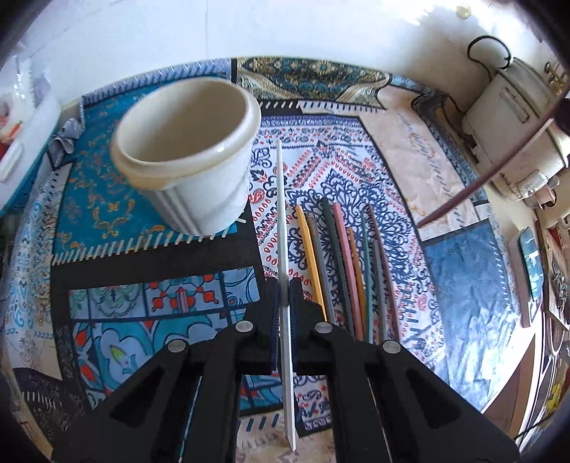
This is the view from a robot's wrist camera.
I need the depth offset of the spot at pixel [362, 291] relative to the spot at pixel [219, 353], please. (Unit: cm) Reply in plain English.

From the camera, the spot at pixel [362, 291] is more distant than the spot at pixel [219, 353] by 11.1 centimetres.

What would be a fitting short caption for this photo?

Gripper over colorful sticks on patterned cloth

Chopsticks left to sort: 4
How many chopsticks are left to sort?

There are 4 chopsticks left to sort.

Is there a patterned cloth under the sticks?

Yes, there is

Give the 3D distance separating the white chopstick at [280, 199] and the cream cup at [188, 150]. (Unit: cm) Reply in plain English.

Taking depth into account, the white chopstick at [280, 199] and the cream cup at [188, 150] are 7.7 centimetres apart.

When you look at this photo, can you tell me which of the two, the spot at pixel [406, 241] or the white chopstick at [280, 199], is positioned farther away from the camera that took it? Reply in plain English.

Of the spot at pixel [406, 241] and the white chopstick at [280, 199], the one farther from the camera is the spot at pixel [406, 241].

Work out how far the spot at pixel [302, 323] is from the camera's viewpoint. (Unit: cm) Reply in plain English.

The spot at pixel [302, 323] sits 8.3 centimetres from the camera.

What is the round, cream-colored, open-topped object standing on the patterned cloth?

A cup

